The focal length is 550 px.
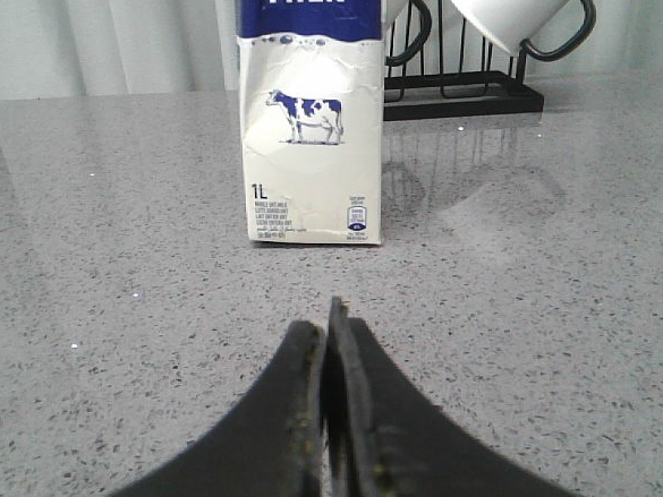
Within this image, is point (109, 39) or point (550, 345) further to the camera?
point (109, 39)

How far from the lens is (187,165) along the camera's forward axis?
1.461 feet

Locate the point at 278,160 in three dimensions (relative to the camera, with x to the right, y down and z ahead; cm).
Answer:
(-2.8, -4.6, 28.8)

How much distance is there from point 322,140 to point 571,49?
314 mm

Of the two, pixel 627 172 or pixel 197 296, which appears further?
pixel 627 172

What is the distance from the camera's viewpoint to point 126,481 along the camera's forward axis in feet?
0.594

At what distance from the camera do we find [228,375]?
0.223m

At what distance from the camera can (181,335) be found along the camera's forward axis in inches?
9.72

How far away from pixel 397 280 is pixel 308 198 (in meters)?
0.065

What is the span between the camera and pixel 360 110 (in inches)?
10.69

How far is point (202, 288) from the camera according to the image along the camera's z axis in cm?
28.1

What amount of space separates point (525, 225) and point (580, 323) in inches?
3.73

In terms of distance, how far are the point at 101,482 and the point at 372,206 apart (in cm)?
18.1

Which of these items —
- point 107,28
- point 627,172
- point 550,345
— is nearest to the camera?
point 550,345

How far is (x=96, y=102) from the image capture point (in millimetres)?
654

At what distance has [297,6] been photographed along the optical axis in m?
0.254

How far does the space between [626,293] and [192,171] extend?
311 mm

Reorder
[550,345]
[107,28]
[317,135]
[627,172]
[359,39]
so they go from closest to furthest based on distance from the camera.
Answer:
[550,345], [359,39], [317,135], [627,172], [107,28]

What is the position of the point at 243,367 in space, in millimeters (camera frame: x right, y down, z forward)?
(-36, 48, 227)

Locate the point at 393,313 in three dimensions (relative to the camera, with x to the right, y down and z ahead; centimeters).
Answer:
(2.9, 3.0, 25.6)

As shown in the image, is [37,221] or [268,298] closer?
[268,298]

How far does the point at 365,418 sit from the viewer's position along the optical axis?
7.9 cm

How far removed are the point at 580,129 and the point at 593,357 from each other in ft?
1.047
